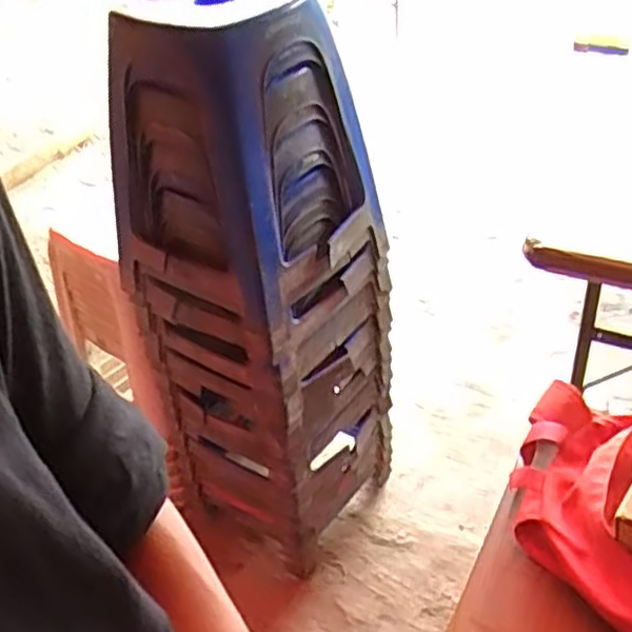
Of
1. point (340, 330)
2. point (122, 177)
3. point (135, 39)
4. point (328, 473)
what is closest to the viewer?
point (135, 39)

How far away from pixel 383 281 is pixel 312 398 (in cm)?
24.4

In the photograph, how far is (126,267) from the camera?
123.4cm

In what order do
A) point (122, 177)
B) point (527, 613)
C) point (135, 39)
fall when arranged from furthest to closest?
point (122, 177), point (135, 39), point (527, 613)

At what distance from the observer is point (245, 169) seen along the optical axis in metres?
0.979

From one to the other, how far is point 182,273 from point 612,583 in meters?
0.741

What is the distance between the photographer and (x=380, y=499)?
1.635 meters

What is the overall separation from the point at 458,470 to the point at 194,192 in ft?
3.252

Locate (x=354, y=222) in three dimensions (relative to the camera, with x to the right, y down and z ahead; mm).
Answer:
(60, -146, 1129)

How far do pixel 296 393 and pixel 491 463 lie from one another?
71.0 centimetres

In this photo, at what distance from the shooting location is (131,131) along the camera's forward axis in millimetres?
1046

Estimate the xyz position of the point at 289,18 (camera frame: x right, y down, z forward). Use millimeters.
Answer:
(-35, -390, 948)

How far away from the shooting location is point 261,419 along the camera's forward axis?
1236 millimetres

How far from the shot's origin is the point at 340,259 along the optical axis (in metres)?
1.123

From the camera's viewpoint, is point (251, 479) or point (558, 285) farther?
point (558, 285)

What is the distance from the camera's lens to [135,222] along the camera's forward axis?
1.136 m

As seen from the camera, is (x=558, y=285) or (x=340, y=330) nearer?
(x=340, y=330)

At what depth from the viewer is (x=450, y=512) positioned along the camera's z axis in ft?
5.286

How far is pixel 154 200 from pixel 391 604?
927 mm

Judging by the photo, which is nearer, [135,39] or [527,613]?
[527,613]

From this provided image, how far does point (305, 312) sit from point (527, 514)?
517 mm

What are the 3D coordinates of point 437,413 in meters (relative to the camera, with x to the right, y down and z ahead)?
(0.311, 0.249, 1.843)

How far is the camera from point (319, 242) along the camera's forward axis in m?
1.096
